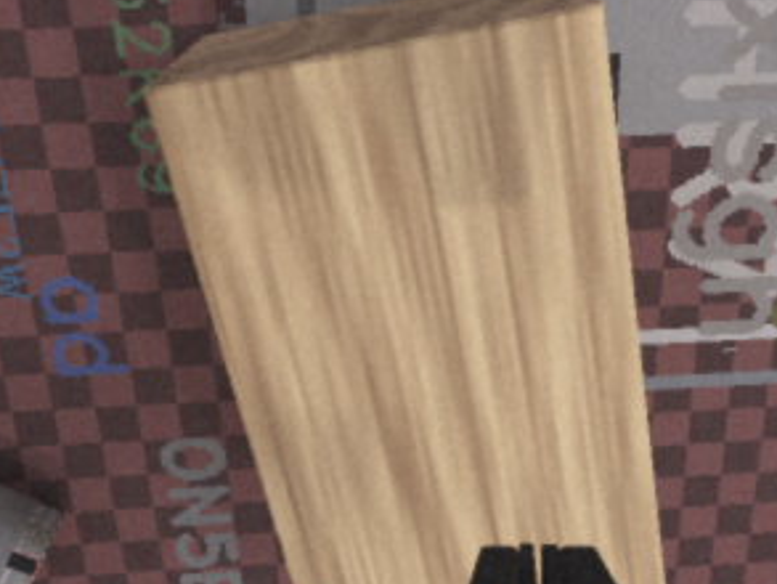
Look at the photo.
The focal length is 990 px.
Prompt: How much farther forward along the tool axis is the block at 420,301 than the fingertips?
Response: 4 cm

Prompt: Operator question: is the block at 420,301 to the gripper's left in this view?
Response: yes

